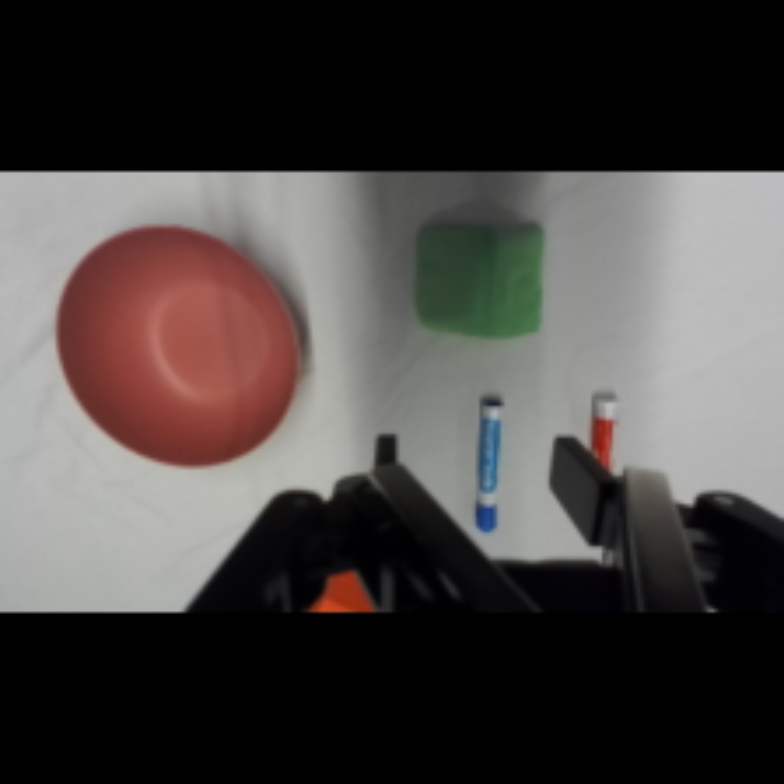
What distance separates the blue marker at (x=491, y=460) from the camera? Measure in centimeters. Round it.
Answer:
37cm
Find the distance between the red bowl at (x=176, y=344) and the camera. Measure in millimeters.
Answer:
353mm
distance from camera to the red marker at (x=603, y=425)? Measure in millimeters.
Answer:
359mm
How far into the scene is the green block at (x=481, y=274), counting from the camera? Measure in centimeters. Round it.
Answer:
32cm
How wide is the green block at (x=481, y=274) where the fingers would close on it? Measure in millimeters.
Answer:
97mm
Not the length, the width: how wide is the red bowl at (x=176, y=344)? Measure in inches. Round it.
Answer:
7in
